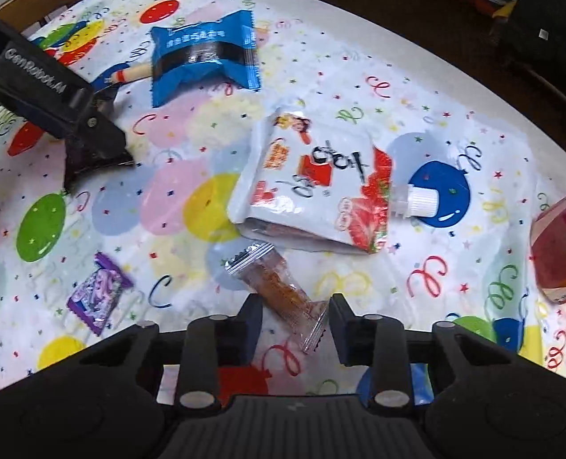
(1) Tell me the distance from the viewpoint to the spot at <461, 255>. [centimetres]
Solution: Around 17.7 centimetres.
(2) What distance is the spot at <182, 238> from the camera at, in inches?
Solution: Around 7.3 inches.
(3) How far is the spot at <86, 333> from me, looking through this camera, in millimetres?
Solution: Around 163 millimetres.
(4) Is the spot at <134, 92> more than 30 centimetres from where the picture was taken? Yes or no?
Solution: No.
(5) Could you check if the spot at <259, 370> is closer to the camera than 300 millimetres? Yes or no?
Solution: Yes.
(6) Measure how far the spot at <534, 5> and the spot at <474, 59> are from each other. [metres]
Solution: Around 0.466 metres.
